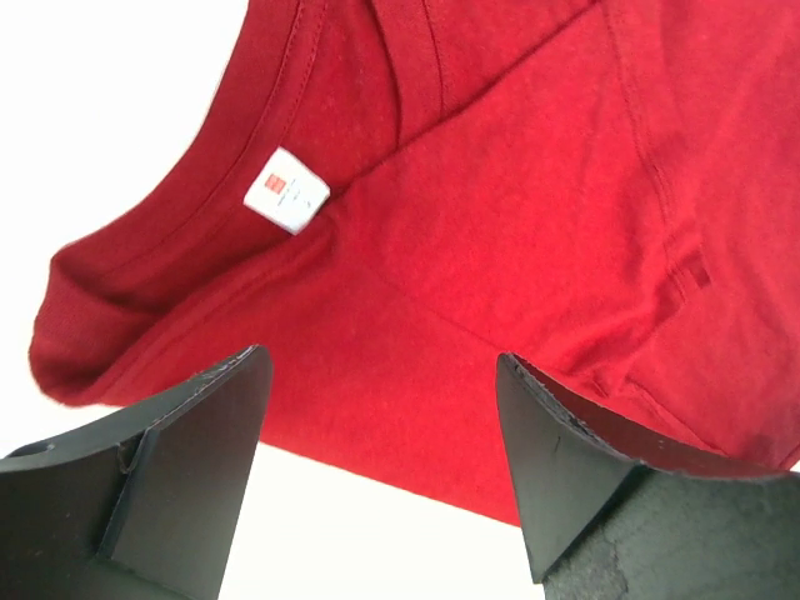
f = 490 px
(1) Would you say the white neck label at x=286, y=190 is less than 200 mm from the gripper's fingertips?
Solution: yes
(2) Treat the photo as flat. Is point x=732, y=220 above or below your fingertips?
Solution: above
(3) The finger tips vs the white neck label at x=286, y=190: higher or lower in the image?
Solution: lower
